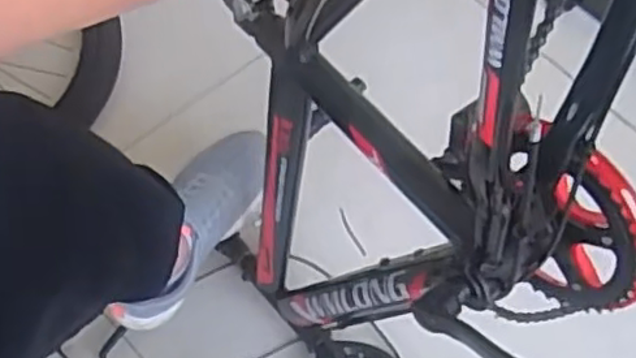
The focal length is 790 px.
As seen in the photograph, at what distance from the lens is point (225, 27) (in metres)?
1.209

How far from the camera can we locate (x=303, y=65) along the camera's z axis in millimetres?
664

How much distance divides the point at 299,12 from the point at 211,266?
20.55 inches

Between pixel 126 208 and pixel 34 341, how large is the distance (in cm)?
13.7

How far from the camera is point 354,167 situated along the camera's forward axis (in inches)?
46.98

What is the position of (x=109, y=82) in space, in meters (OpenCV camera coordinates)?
(-0.332, -0.152, 1.247)

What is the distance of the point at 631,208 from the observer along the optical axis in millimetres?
538

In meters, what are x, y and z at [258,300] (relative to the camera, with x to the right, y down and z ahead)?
(-0.083, 0.166, 1.067)

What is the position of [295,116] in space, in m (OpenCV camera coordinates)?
(-0.021, -0.053, 0.698)

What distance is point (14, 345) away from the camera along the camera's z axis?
0.504 m

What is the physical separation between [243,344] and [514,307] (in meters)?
0.446

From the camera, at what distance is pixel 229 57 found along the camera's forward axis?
1238 millimetres

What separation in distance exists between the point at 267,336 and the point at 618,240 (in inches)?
23.49

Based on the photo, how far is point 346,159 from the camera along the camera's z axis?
1.184 metres

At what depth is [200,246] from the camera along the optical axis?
0.905m

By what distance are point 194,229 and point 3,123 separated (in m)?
0.381

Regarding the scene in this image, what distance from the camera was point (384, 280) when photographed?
28.50 inches
